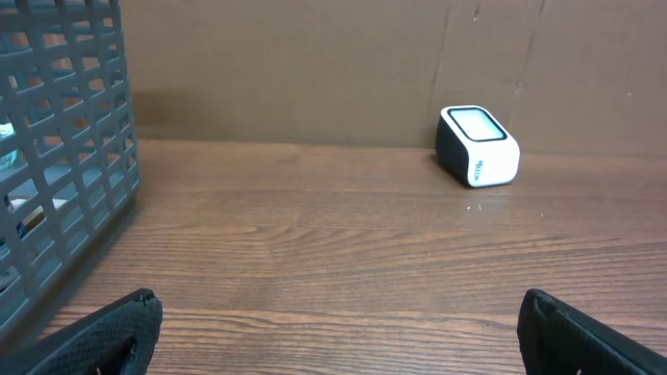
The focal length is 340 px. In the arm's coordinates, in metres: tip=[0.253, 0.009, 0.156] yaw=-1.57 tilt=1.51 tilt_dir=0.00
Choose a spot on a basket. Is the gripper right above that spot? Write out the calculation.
Basket: at (70, 173)
Going straight down, the gripper lands: below the image
Offset right in the image ~ -0.221 m
Offset up in the image ~ 0.185 m
Image right, in the arm's axes = (cos(yaw), sin(yaw)) = (cos(-1.57), sin(-1.57)) = (0.001, -1.000)
Image up, in the arm's axes = (-sin(yaw), cos(yaw)) = (1.000, 0.001)
Move = offset right * image right + offset up * image up = -0.221 * (0.001, -1.000) + 0.185 * (1.000, 0.001) = (0.185, 0.221) m
Target = tip + move = (0.253, 0.009) + (0.185, 0.221) = (0.438, 0.230) m
Distance to move = sqrt(0.185**2 + 0.221**2) = 0.288 m
Lined up (within 0.02 m)? 0.288 >= 0.02, so no
